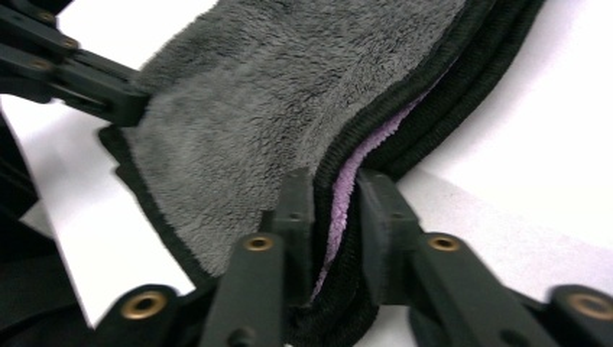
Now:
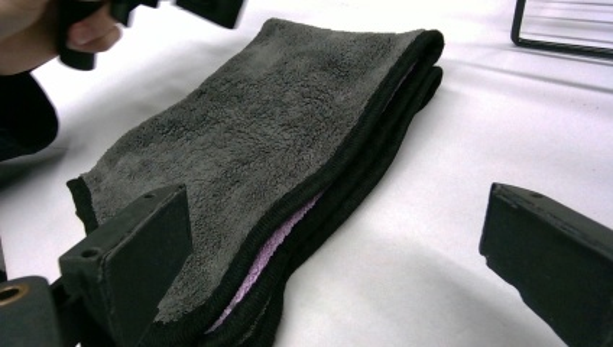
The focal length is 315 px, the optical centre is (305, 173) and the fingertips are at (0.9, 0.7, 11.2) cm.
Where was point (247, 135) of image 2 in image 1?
[309, 59]
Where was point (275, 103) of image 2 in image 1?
[339, 14]
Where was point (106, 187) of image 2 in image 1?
[144, 136]
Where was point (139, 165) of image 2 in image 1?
[173, 106]
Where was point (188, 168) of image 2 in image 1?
[240, 107]
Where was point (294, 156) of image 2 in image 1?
[370, 66]
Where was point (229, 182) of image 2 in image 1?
[299, 121]
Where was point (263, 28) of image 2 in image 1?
out of view
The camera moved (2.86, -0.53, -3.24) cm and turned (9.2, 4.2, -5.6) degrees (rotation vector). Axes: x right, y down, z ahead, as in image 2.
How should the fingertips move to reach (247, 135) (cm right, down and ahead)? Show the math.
Match in image 1: (309, 59)
Lens distortion: small
With the camera's turn undone = (309, 59) rotated by (-9.2, -4.2, 5.6) degrees = (294, 113)
Parallax in x = 294 - 247 = 47 px
Pixels from centre = 294 - 305 = -11 px
Depth = (focal length * move right - pixels from centre * move ahead) / parallax = (315 * 2.86 - (-11) * (-3.24)) / 47 = (900.9 - 35.64) / 47 = 865.26 / 47 = 18.4 cm
Right of the camera = (x - centre x) * depth / focal length = (247 - 305) * 18.4 / 315 = -3.4 cm
Down from the camera = (y - centre y) * depth / focal length = (135 - 173) * 18.4 / 315 = -2.2 cm
Offset = (right, down, depth) - fingertips = (-3.4, -2.2, 18.4) - (0.9, 0.7, 11.2) = (-4.3, -2.9, 7.2) cm
Between the fingers? no
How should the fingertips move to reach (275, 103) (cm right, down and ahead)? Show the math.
Match in image 1: (339, 14)
Lens distortion: small
With the camera's turn undone = (339, 14) rotated by (-9.2, -4.2, 5.6) degrees = (326, 77)
Parallax in x = 326 - 275 = 51 px
Pixels from centre = 326 - 305 = 21 px
Depth = (focal length * move right - pixels from centre * move ahead) / parallax = (315 * 2.86 - 21 * (-3.24)) / 51 = (900.9 - (-68.04)) / 51 = 968.94 / 51 = 19.0 cm
Right of the camera = (x - centre x) * depth / focal length = (275 - 305) * 19.0 / 315 = -1.8 cm
Down from the camera = (y - centre y) * depth / focal length = (103 - 173) * 19.0 / 315 = -4.2 cm
Offset = (right, down, depth) - fingertips = (-1.8, -4.2, 19.0) - (0.9, 0.7, 11.2) = (-2.7, -4.9, 7.8) cm
Between the fingers? no
